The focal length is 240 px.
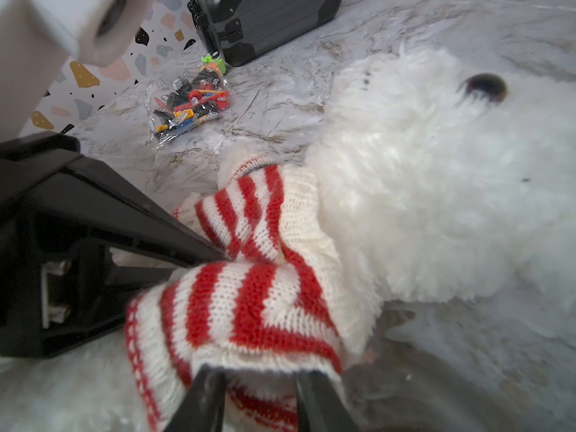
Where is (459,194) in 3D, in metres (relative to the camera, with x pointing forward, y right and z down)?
(0.104, 0.067, -0.008)

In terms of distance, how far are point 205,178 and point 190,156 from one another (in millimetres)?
53

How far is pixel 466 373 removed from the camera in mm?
131

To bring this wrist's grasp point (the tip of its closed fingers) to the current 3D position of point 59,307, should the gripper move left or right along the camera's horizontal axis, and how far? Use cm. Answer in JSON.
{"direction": "left", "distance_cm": 7.4}

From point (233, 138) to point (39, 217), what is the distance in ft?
0.782

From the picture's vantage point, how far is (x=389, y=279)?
0.109 meters

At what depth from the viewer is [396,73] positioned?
113 millimetres

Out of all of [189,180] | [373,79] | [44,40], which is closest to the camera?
[44,40]

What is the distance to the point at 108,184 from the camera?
0.091m

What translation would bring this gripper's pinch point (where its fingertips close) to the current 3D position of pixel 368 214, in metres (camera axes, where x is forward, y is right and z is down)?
(0.013, 0.045, -0.050)

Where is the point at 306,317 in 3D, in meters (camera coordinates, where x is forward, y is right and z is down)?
(0.081, 0.005, 0.031)

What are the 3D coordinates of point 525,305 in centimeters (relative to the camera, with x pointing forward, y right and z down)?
(14.3, 12.2, 4.4)

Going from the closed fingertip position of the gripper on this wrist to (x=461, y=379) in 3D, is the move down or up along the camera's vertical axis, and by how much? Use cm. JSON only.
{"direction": "down", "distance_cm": 2.5}

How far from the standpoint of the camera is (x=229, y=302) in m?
0.078

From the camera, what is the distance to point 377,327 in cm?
14.9

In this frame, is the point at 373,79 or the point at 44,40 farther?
the point at 373,79

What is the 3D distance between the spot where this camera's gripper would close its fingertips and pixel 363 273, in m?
0.051

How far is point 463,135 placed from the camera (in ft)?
0.341

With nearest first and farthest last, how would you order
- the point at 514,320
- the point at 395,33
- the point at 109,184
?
the point at 109,184
the point at 514,320
the point at 395,33

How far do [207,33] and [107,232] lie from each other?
47.7cm

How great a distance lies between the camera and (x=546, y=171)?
3.93 inches

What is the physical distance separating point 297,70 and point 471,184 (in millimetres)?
311

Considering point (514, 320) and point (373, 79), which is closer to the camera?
point (373, 79)

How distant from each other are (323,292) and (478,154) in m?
0.078

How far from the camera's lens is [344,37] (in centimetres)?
37.0

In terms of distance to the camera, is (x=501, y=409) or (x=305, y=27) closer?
(x=501, y=409)

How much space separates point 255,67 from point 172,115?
0.159 m
